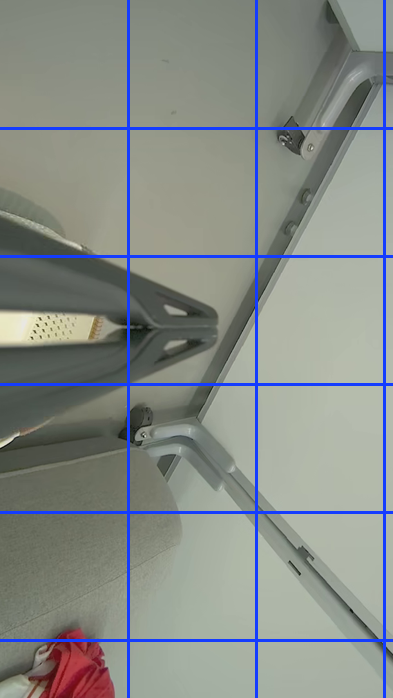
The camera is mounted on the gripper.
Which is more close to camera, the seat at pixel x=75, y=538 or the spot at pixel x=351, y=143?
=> the seat at pixel x=75, y=538
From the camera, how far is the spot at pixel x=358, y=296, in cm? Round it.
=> 67 cm
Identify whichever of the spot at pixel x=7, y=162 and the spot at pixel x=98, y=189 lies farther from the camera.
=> the spot at pixel x=98, y=189
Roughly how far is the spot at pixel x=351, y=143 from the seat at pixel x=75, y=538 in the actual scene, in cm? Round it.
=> 92 cm
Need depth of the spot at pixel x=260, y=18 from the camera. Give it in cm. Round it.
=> 50 cm
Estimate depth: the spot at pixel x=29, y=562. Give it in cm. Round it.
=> 50 cm
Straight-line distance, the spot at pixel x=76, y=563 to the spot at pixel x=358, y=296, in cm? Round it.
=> 68 cm
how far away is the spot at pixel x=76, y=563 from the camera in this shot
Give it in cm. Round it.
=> 54 cm
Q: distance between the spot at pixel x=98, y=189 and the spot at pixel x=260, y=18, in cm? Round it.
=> 40 cm
